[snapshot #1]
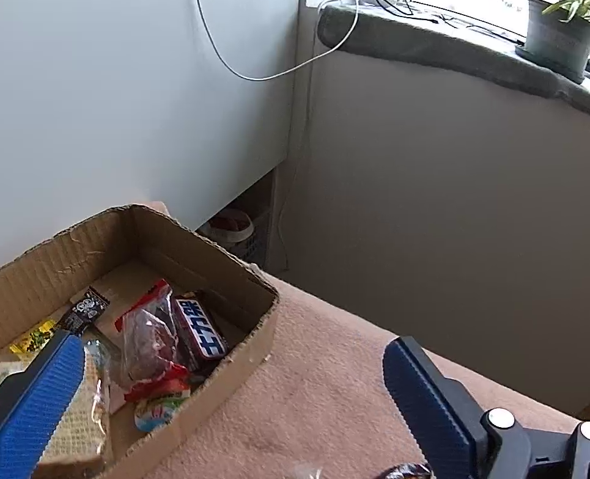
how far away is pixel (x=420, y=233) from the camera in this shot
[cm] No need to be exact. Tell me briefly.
It's roughly 71cm from the lens.
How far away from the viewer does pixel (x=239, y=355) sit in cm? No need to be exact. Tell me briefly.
Its depth is about 20cm.
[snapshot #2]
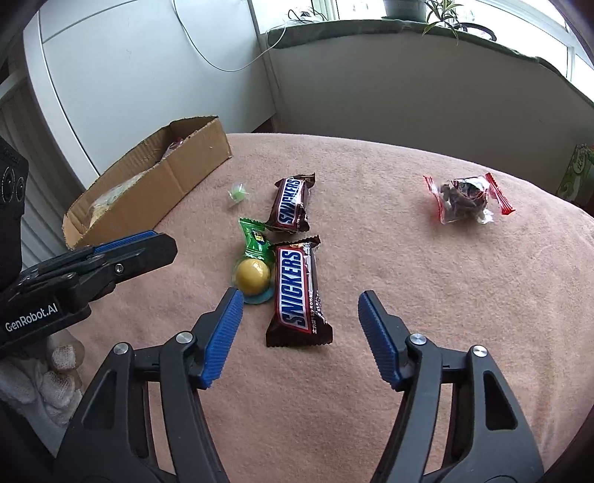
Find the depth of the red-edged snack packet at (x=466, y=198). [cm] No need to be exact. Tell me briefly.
Somewhere near 16cm.
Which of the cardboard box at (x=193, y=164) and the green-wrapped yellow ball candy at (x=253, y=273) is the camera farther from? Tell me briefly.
The farther one is the cardboard box.
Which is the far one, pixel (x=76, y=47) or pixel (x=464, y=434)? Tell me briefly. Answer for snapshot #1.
Pixel (x=76, y=47) is further away.
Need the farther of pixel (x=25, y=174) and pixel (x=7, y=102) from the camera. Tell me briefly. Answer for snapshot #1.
Pixel (x=25, y=174) is farther.
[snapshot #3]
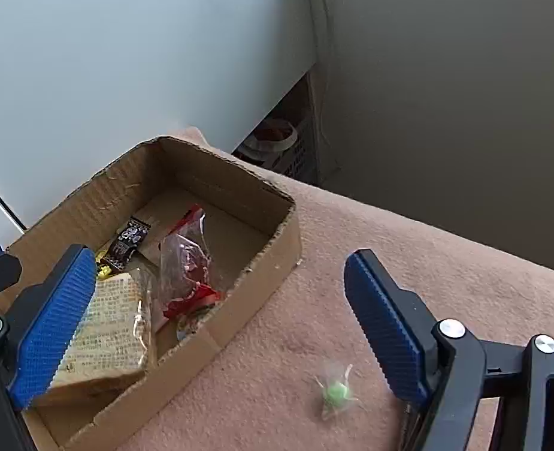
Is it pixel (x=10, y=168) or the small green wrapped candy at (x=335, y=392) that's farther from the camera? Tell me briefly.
Pixel (x=10, y=168).
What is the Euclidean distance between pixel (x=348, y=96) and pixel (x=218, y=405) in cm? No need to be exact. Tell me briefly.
About 67cm.
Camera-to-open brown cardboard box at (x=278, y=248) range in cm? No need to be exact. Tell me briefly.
24cm from the camera.
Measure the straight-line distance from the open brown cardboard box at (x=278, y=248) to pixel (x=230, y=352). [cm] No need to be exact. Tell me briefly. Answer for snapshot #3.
Roughly 8cm in a straight line.
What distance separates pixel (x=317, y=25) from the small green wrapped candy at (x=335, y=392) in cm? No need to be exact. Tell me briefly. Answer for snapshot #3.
About 65cm.
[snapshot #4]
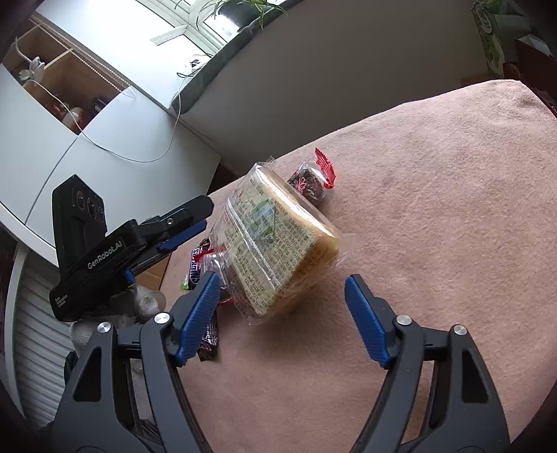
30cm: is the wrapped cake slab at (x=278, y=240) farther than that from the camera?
no
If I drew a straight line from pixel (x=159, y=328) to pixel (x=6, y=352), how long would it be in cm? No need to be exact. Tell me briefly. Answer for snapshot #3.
I'd say 20cm.
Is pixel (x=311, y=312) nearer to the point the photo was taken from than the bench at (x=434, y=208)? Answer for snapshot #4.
no
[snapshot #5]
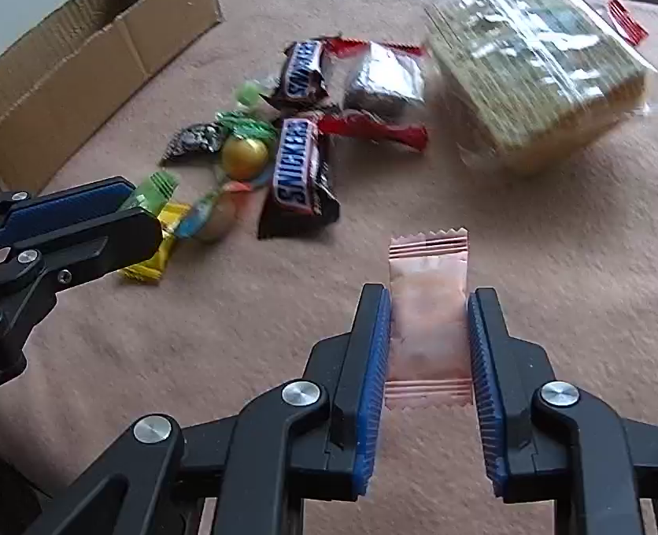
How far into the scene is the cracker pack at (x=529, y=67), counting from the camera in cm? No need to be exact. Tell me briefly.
18cm, roughly.
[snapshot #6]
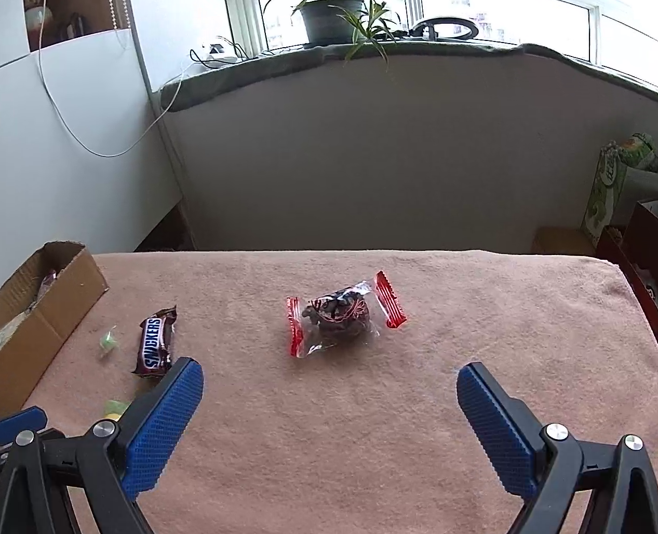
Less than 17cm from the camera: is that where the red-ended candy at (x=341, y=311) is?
no
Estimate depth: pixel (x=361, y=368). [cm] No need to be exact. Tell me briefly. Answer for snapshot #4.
Roughly 10cm.
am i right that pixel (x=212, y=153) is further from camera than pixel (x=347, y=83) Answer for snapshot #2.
no
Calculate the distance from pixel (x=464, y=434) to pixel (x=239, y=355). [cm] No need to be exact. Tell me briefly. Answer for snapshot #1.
Straight line: 15cm.
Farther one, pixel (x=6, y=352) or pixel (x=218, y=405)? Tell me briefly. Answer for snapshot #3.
Pixel (x=218, y=405) is deeper.
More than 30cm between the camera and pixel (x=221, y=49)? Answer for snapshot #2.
yes
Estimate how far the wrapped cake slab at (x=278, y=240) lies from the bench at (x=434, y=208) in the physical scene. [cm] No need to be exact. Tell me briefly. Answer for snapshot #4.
About 11cm.
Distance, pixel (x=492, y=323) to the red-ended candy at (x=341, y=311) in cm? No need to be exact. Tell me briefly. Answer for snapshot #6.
About 12cm.
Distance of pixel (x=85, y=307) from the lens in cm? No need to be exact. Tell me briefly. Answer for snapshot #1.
Roughly 26cm.
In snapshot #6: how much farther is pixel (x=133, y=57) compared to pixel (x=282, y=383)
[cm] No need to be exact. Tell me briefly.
by 33cm
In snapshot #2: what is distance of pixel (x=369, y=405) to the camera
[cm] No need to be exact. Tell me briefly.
10cm or so.
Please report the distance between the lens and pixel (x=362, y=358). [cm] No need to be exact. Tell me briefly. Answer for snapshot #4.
11cm.
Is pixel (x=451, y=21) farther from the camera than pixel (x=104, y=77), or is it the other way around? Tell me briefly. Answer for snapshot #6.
That's pixel (x=451, y=21).
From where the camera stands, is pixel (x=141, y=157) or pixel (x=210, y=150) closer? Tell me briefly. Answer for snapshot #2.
Should be pixel (x=210, y=150).
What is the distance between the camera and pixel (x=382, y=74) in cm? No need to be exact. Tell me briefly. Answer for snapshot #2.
It's roughly 50cm from the lens.
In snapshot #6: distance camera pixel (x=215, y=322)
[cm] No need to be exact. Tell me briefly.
Roughly 27cm from the viewpoint.
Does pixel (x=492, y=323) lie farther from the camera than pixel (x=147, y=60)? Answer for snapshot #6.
no
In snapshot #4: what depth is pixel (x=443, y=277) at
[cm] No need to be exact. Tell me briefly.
Close to 10cm.
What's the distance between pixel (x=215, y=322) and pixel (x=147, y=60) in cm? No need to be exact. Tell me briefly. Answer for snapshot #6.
Around 75cm.
